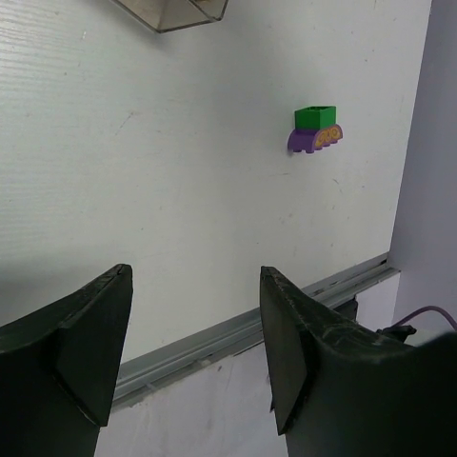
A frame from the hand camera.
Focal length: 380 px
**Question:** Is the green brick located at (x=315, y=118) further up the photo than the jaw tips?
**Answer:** yes

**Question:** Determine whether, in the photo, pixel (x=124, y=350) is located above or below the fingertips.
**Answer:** below

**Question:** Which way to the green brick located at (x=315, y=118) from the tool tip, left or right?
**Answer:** right

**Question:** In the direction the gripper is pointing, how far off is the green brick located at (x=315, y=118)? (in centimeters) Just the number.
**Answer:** 26.2

